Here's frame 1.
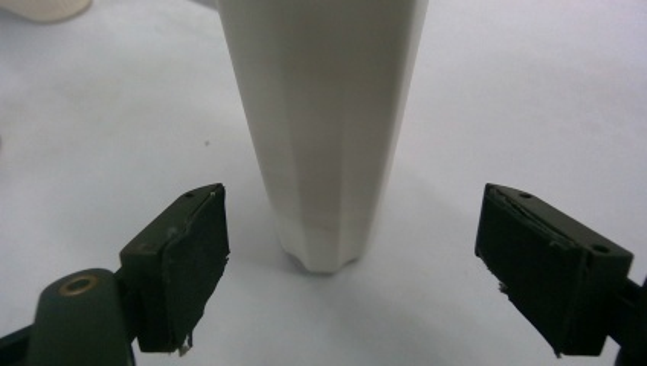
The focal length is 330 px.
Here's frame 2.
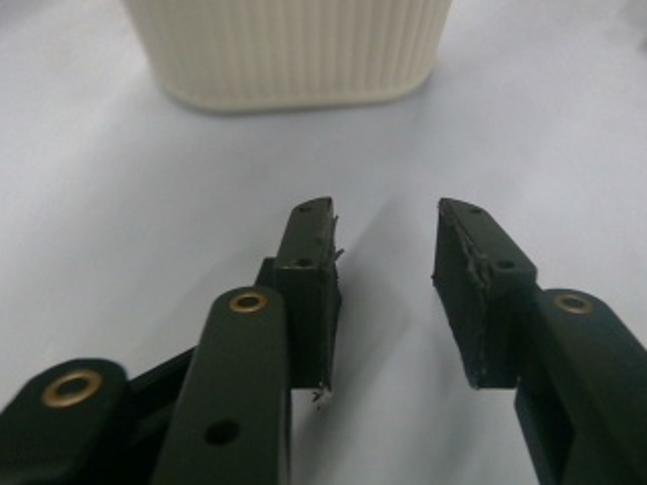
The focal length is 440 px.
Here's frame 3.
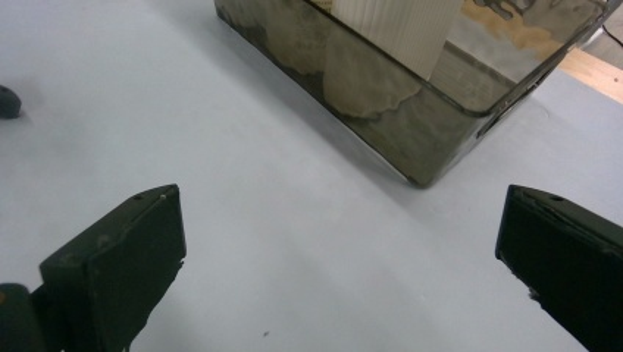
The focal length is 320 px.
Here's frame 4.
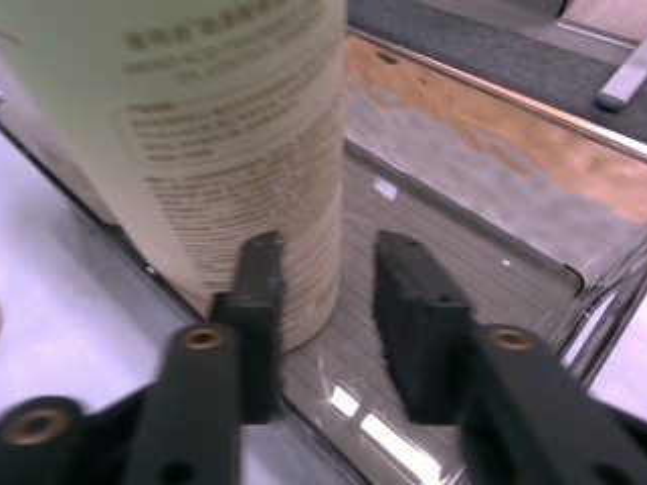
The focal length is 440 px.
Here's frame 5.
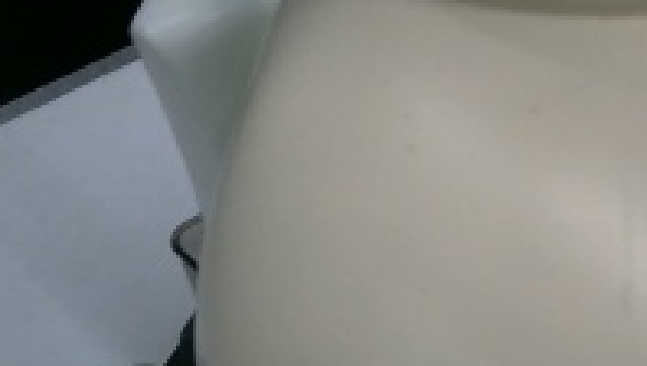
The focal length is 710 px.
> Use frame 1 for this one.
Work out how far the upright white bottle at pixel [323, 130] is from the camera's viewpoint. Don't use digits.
nine centimetres
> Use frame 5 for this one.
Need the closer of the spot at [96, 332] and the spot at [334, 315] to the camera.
the spot at [334, 315]
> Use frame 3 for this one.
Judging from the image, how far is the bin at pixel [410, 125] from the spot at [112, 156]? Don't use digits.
twenty centimetres
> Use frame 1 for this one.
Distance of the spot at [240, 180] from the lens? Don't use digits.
nineteen centimetres
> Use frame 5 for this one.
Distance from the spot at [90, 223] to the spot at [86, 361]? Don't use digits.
ten centimetres
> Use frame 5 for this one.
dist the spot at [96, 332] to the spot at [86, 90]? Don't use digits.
twenty-two centimetres
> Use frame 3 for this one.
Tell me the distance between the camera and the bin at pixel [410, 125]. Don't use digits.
eighteen centimetres
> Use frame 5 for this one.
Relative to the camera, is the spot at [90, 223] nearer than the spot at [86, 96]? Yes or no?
yes
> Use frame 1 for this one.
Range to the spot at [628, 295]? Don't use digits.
six centimetres
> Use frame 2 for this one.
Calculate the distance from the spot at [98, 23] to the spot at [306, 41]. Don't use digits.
nine centimetres
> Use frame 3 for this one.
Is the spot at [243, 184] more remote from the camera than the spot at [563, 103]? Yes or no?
no
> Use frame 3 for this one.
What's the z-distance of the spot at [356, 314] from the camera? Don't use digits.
seventeen centimetres
